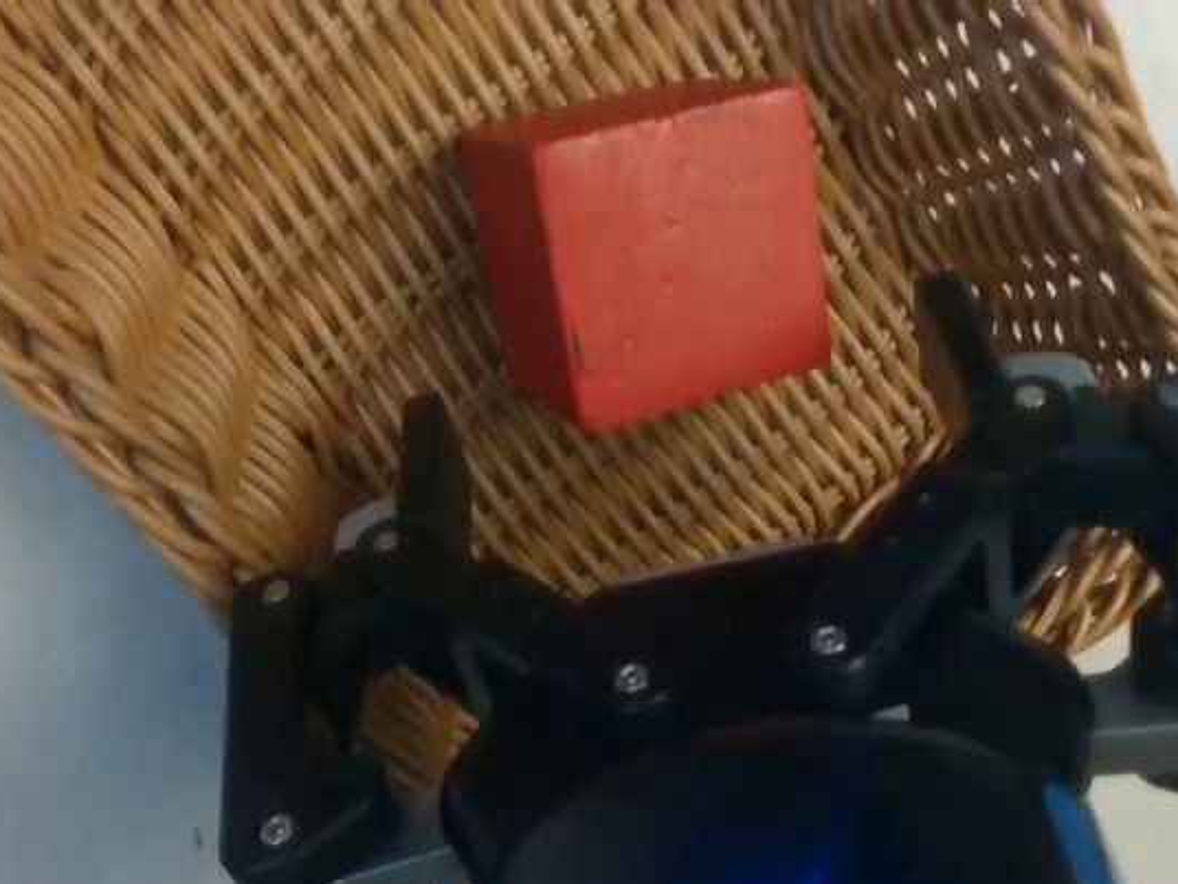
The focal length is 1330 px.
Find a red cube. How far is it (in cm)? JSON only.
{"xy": [649, 218], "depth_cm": 22.6}
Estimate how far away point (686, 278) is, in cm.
23.1
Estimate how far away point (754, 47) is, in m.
0.277
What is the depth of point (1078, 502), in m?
0.173
